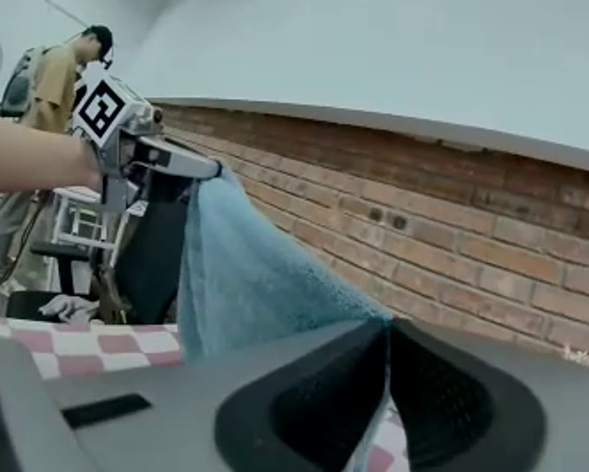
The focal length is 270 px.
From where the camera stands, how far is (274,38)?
36.99 inches

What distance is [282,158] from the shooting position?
0.960 m

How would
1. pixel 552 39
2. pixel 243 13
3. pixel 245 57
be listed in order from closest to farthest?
pixel 552 39 < pixel 245 57 < pixel 243 13

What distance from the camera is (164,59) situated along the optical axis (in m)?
1.983

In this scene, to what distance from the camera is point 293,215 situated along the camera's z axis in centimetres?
87.7

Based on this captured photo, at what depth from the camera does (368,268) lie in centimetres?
67.9

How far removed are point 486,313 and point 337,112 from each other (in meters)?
0.635

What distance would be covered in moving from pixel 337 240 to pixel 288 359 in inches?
26.68

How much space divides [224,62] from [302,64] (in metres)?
0.591

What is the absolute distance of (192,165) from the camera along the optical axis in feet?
1.080

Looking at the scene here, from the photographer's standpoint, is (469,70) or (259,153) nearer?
(469,70)

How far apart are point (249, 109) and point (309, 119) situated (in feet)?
0.963

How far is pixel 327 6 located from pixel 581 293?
118.6cm

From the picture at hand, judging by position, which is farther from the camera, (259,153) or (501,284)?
(259,153)

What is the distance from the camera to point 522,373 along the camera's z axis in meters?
0.052

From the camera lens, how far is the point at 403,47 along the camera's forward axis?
1.775 feet

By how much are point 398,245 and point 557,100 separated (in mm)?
494

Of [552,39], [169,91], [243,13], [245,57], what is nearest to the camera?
[552,39]

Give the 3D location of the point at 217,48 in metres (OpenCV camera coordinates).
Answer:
(-0.478, -0.958, 1.280)

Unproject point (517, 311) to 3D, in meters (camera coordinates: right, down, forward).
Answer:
(0.444, 0.182, 0.428)

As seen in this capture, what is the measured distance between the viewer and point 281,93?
0.820m

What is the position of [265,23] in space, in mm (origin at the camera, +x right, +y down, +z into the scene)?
(-200, -928, 1026)
